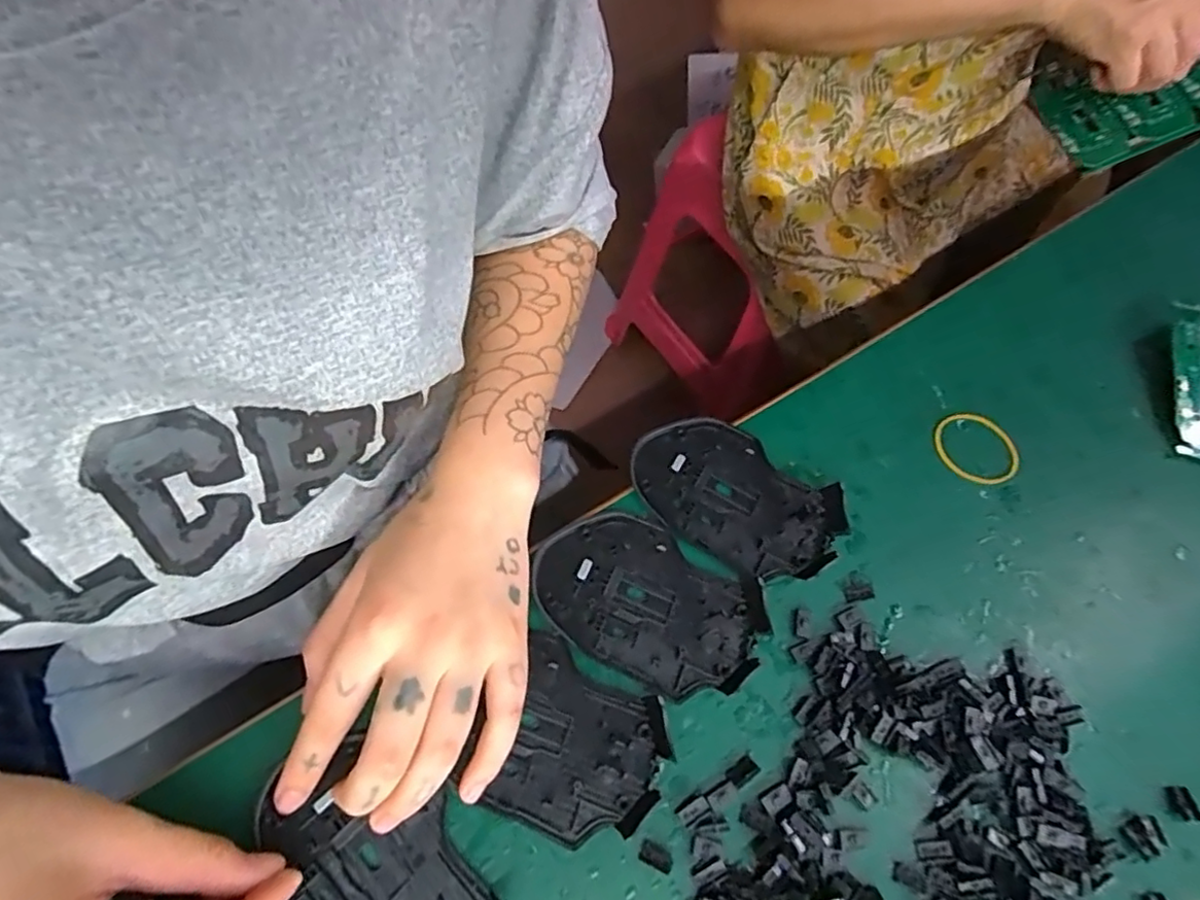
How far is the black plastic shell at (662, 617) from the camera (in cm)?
30.7
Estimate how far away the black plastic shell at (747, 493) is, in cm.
33.5
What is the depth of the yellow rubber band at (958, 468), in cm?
36.2
